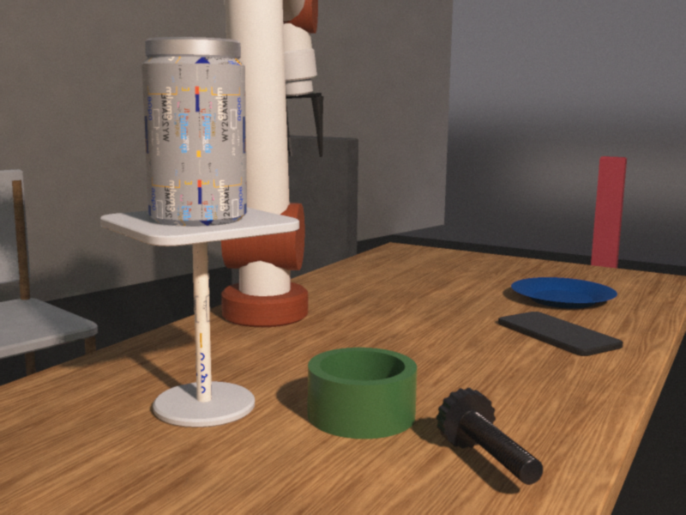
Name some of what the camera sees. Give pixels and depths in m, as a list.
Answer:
- bolt (473, 423): 0.606 m
- phone (561, 333): 0.912 m

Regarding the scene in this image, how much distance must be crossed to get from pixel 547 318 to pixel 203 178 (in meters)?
0.532

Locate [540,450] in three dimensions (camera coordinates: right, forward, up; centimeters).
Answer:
(16.2, 62.9, -15.8)

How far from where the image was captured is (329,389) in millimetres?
646

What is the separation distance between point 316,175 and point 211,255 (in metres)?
2.637

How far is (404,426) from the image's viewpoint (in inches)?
25.99

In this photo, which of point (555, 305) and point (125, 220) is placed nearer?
point (125, 220)

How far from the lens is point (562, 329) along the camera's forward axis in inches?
36.56

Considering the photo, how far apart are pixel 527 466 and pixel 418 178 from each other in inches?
224.42

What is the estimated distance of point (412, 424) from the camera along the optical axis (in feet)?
2.205

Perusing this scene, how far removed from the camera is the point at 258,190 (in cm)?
91.9

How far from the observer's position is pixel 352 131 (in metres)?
5.523

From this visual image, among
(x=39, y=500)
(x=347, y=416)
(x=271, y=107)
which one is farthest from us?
(x=271, y=107)

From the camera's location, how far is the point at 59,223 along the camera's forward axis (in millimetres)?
3997

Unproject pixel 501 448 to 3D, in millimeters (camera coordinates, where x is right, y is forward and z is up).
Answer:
(117, 567, -141)

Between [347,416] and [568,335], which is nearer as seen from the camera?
[347,416]

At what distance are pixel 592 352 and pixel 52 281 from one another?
363.7cm

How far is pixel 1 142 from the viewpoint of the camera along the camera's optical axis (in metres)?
3.715
